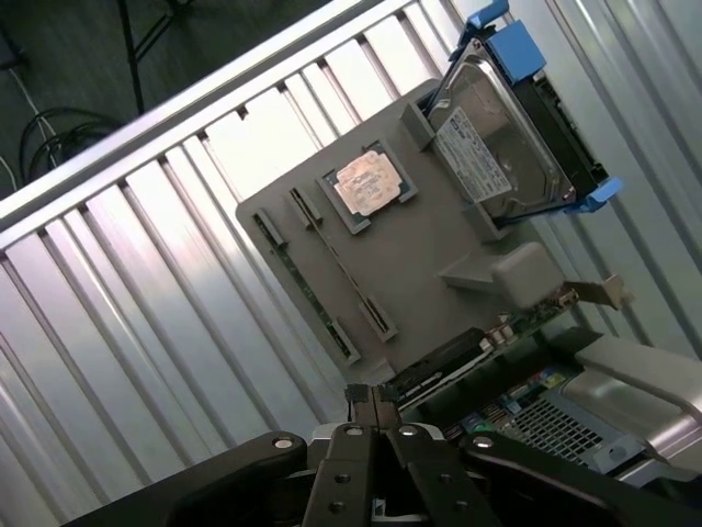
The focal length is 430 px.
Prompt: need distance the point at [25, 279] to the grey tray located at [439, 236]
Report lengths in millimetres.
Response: 357mm

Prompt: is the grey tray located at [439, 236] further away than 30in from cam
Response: no

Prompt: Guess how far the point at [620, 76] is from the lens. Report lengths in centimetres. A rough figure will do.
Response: 38cm

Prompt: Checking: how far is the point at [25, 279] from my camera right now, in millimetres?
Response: 369mm

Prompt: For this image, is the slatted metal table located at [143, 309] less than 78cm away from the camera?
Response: yes

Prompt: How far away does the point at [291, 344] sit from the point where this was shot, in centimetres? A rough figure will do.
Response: 37cm

